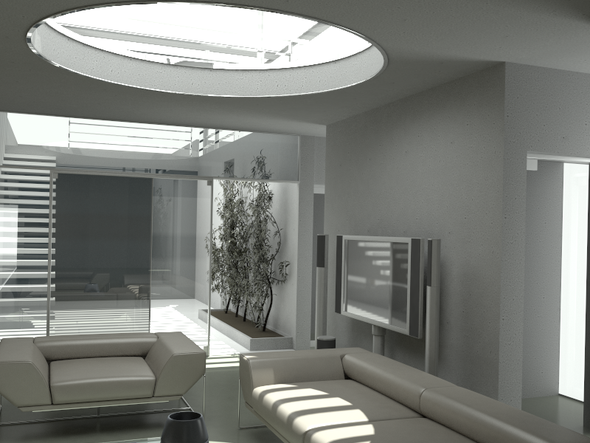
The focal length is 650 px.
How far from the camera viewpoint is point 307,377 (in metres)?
4.76

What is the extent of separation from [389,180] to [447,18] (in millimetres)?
2479

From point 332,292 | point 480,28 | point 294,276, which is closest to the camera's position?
point 480,28

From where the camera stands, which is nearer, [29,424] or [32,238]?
[29,424]

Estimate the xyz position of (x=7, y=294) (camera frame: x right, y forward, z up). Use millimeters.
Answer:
(-3060, 7039, -781)

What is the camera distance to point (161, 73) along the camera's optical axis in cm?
574

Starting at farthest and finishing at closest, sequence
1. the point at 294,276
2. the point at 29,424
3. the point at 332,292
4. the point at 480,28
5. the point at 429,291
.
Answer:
1. the point at 294,276
2. the point at 332,292
3. the point at 29,424
4. the point at 429,291
5. the point at 480,28

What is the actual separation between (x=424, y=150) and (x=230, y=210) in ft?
17.4

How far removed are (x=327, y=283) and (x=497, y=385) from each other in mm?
3023

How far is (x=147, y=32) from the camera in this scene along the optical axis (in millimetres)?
4977

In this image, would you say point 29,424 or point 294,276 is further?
point 294,276

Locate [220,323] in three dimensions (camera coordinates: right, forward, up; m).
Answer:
(-1.09, 9.53, -1.48)

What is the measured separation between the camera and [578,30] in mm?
3756

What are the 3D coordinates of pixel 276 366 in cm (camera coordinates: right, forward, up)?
(-14, 473, -105)

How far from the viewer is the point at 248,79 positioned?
589 cm

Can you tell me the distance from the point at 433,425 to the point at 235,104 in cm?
375

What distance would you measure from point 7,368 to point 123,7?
2567 millimetres

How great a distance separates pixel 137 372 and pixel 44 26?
2580 mm

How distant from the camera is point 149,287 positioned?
24.7ft

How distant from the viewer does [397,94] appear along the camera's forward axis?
18.5 feet

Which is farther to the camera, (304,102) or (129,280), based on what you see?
(129,280)

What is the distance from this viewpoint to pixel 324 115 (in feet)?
22.3

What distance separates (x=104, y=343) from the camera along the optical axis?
543cm
